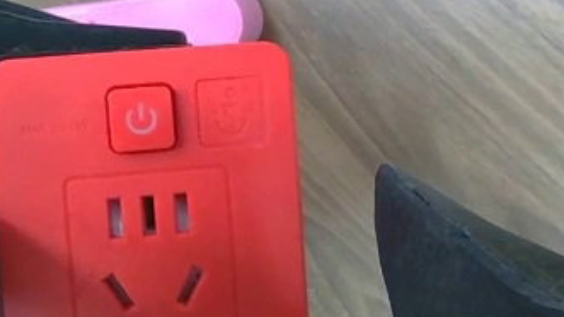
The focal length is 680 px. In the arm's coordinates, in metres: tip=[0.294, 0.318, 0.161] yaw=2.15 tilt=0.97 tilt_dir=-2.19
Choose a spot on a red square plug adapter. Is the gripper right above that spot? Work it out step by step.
Red square plug adapter: at (149, 195)
Where the gripper would land: (190, 185)
Offset right in the picture: about 0.004 m
Offset up in the picture: about 0.001 m
Picture right, in the arm's axes = (cos(yaw), sin(yaw)) = (cos(2.15), sin(2.15)) = (-0.547, 0.837)
Picture up, in the arm's axes = (-sin(yaw), cos(yaw)) = (-0.837, -0.547)
Move = offset right * picture right + offset up * picture up = 0.004 * (-0.547, 0.837) + 0.001 * (-0.837, -0.547) = (-0.003, 0.003) m
Target = tip + move = (0.294, 0.318) + (-0.003, 0.003) = (0.291, 0.321) m
Length of the move = sqrt((-0.003)^2 + 0.003^2) = 0.004 m
Lined up (within 0.02 m)? 0.004 < 0.02, so yes
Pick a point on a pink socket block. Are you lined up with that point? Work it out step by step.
Pink socket block: at (217, 16)
Where the gripper would land: (190, 185)
Offset right in the picture: about -0.041 m (measured parallel to the ground, though from here the point appears right of the landing spot)
Offset up in the picture: about 0.050 m
Picture right, in the arm's axes = (cos(yaw), sin(yaw)) = (cos(2.15), sin(2.15)) = (-0.547, 0.837)
Picture up, in the arm's axes = (-sin(yaw), cos(yaw)) = (-0.837, -0.547)
Move = offset right * picture right + offset up * picture up = -0.041 * (-0.547, 0.837) + 0.050 * (-0.837, -0.547) = (-0.019, -0.062) m
Target = tip + move = (0.294, 0.318) + (-0.019, -0.062) = (0.275, 0.256) m
Length of the move = sqrt((-0.019)^2 + (-0.062)^2) = 0.065 m
Lined up (within 0.02 m)? 0.065 >= 0.02, so no
